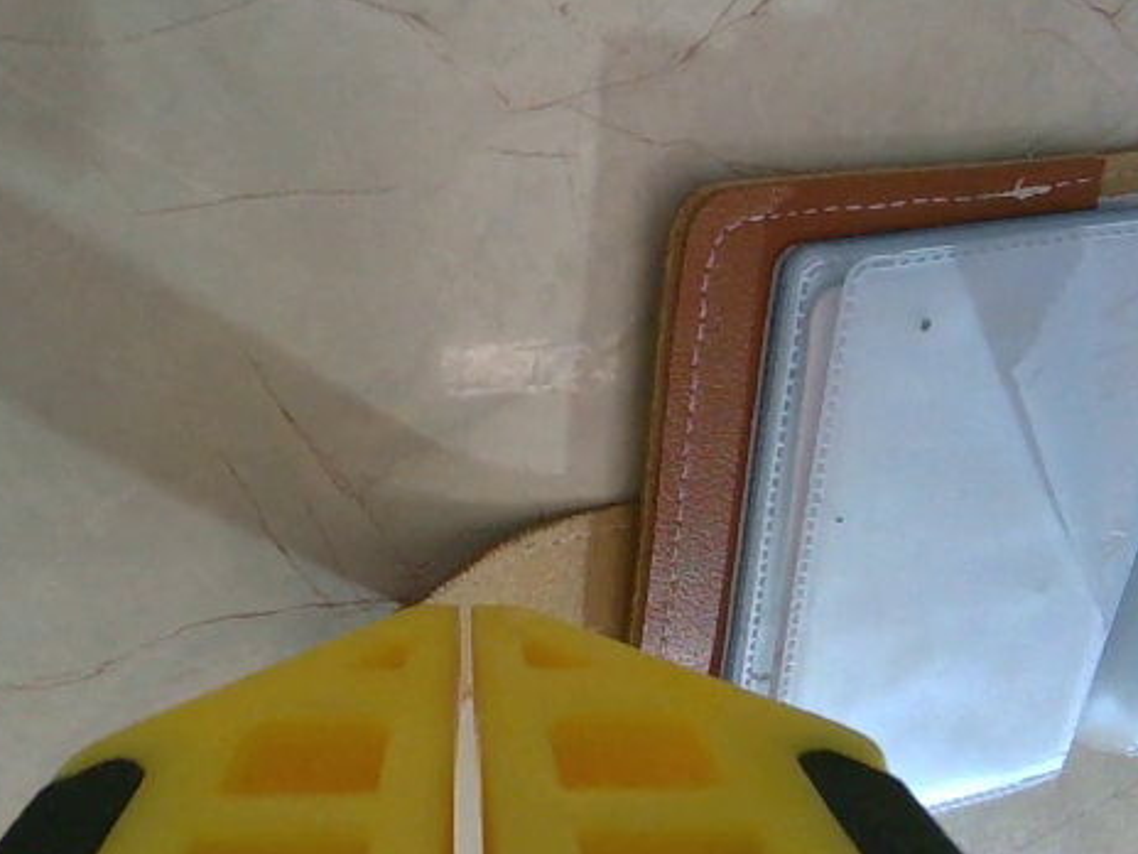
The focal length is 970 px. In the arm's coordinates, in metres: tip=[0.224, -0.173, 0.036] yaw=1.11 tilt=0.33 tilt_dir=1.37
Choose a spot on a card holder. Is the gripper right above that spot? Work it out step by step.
Card holder: pixel (952, 462)
Going straight down, the gripper lands at: (406, 530)
Error right in the image ~ 0.067 m
Error up in the image ~ 0.003 m
Image right, in the arm's axes = (cos(yaw), sin(yaw)) = (cos(1.11), sin(1.11)) = (0.445, 0.896)
Image up, in the arm's axes = (-sin(yaw), cos(yaw)) = (-0.896, 0.445)
Move = error right * image right + error up * image up = 0.067 * (0.445, 0.896) + 0.003 * (-0.896, 0.445) = (0.027, 0.061) m
Goal = tip + move = (0.224, -0.173) + (0.027, 0.061) = (0.251, -0.112) m
Distance to move = sqrt(0.027**2 + 0.061**2) = 0.067 m
Lined up (within 0.02 m)? 0.067 >= 0.02, so no
